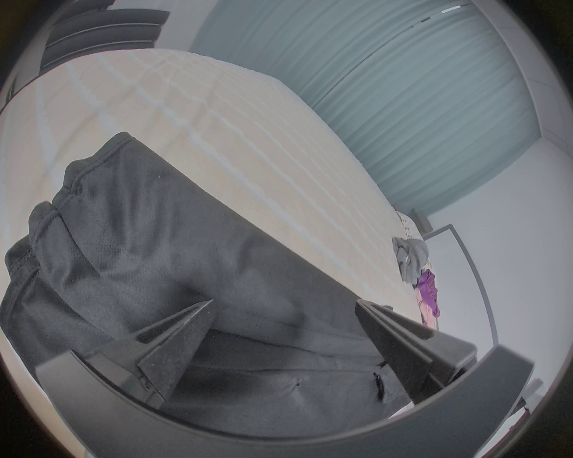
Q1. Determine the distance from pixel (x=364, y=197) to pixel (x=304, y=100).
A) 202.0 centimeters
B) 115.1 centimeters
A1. B) 115.1 centimeters

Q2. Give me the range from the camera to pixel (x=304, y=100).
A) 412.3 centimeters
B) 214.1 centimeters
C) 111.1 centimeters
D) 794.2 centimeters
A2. C) 111.1 centimeters

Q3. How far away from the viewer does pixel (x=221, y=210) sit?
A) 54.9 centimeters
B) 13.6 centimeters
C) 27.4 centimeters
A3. B) 13.6 centimeters

